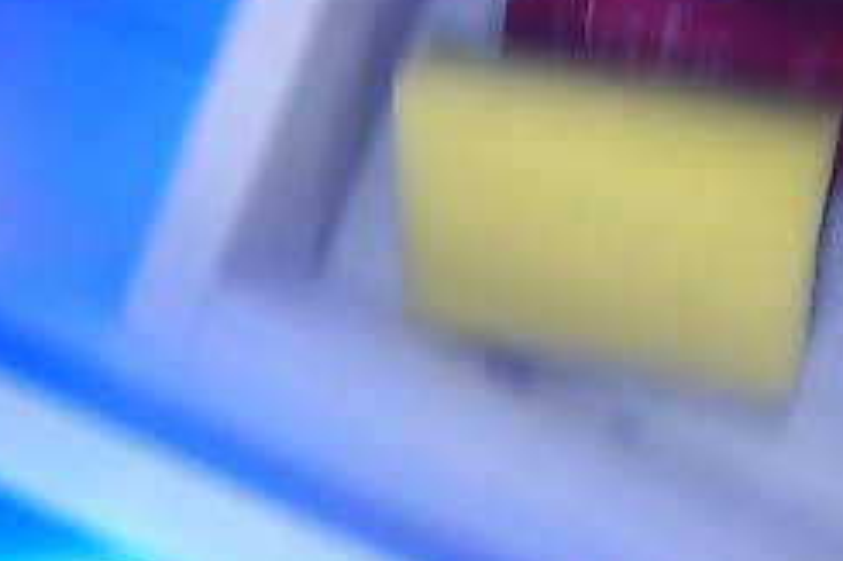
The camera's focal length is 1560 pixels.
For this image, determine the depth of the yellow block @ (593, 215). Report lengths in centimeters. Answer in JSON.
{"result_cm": 36.0}
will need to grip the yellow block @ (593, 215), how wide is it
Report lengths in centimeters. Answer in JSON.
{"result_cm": 6.8}
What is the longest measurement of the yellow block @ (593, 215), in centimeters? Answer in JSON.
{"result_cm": 9.9}
